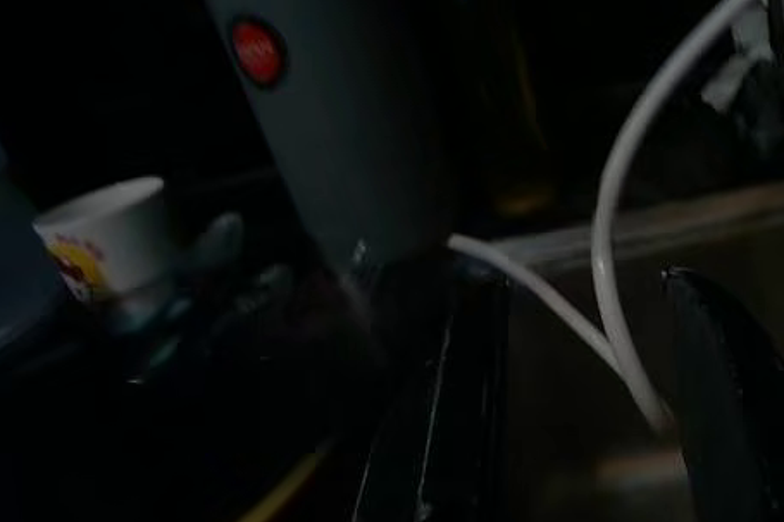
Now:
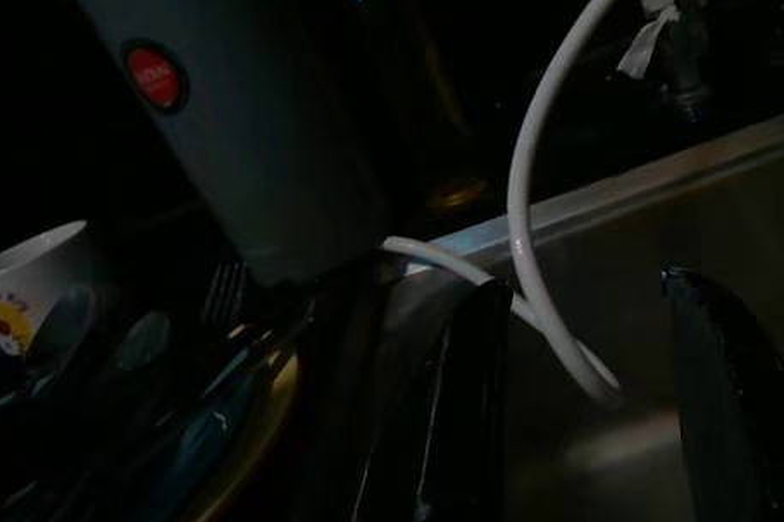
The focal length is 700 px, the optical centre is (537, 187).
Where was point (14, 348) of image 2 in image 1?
[85, 296]
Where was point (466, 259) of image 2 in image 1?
[529, 268]
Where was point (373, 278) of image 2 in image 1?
[436, 276]
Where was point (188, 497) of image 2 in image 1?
[270, 476]
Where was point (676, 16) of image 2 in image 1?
[769, 56]
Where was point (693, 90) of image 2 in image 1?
[771, 128]
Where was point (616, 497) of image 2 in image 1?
[642, 520]
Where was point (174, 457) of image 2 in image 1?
[253, 433]
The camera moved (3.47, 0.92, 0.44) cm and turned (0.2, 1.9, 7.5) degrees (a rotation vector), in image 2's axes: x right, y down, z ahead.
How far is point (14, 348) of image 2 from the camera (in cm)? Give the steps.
In image 1: (85, 296)
Lens distortion: small
With the camera's turn undone = (85, 296) rotated by (-0.2, -1.9, -7.5) degrees = (70, 362)
Parallax in x = 70 − 14 = 56 px
Pixels from centre = 70 − 537 = -467 px
Depth = (focal length × move right − pixels from centre × move ahead) / parallax = (700 × 3.47 − (-467) × 0.44) / 56 = (2429 − (-205.48)) / 56 = 2634.48 / 56 = 47.0 cm
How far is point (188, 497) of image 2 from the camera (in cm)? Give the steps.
In image 1: (270, 476)
Lens distortion: small
With the camera's turn undone = (270, 476) rotated by (-0.2, -1.9, -7.5) degrees = (284, 517)
Parallax in x = 284 − 188 = 96 px
Pixels from centre = 284 − 537 = -253 px
Depth = (focal length × move right − pixels from centre × move ahead) / parallax = (700 × 3.47 − (-253) × 0.44) / 96 = (2429 − (-111.32)) / 96 = 2540.32 / 96 = 26.5 cm
